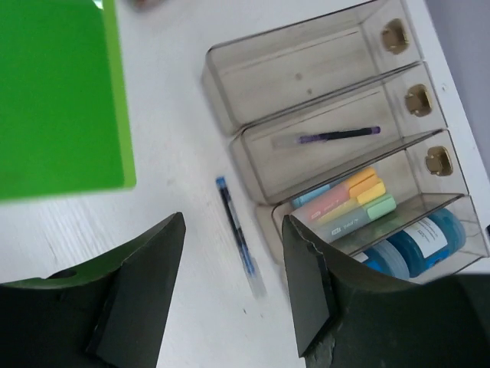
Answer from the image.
If this image were rotated a full 360 degrees, on which side of the blue roll @ <418, 242> would the purple pen @ <337, 136> be, left or right?
left

Where should a robot be, left or right of the blue roll @ <418, 242>, to push it away from the side edge of the picture it's nearest?
right

With the picture turned half a revolution, where would the purple pen @ <337, 136> lie relative to the gripper, left or right?
left

